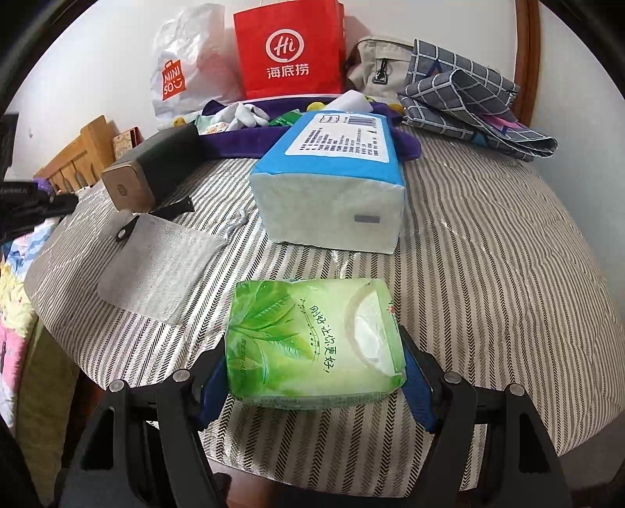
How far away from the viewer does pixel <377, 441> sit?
It's about 8.9 centimetres away.
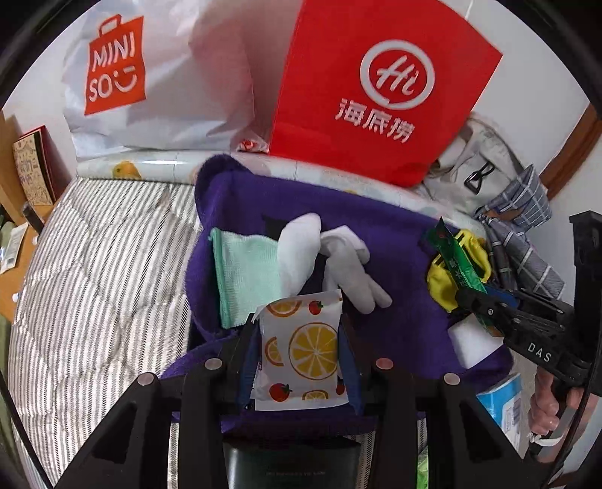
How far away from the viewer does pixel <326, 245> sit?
It's about 17.1 centimetres away.
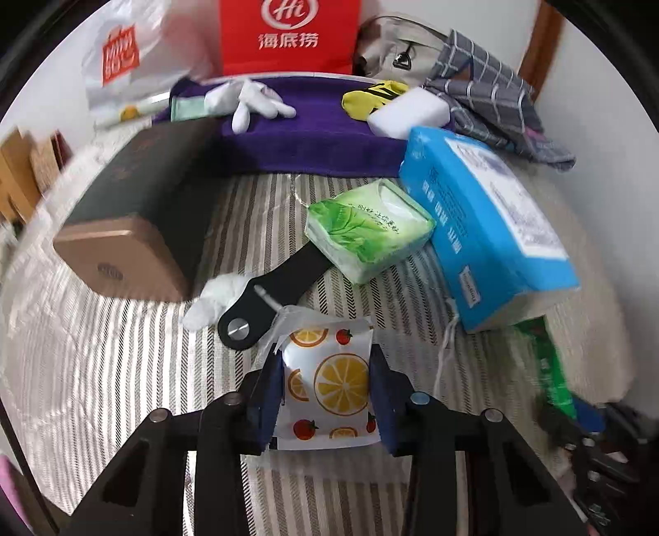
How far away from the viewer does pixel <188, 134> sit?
It's about 12.3 centimetres away.
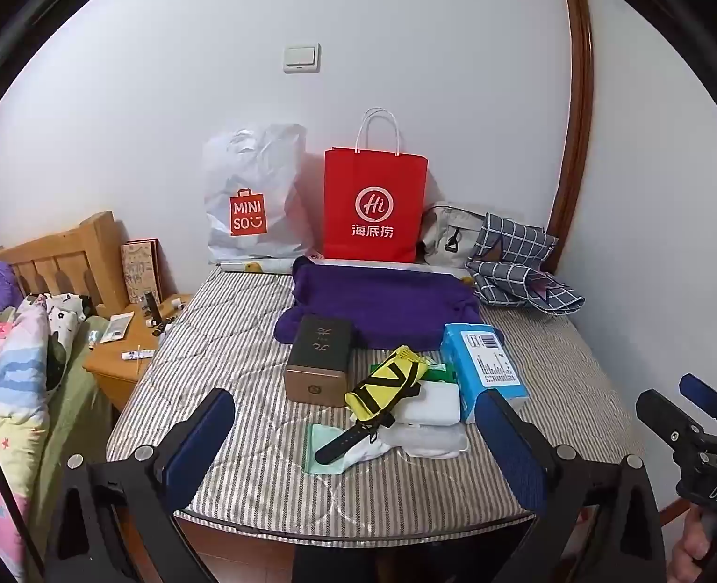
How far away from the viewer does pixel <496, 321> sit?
It's about 56.2 centimetres away.
